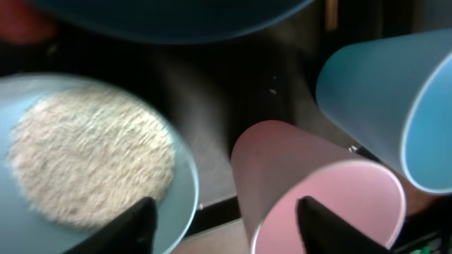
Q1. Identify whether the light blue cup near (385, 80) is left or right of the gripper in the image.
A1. Right.

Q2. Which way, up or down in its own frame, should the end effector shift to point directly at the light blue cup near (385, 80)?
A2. Up.

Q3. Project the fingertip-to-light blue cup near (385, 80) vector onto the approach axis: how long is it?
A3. 3.1 cm.

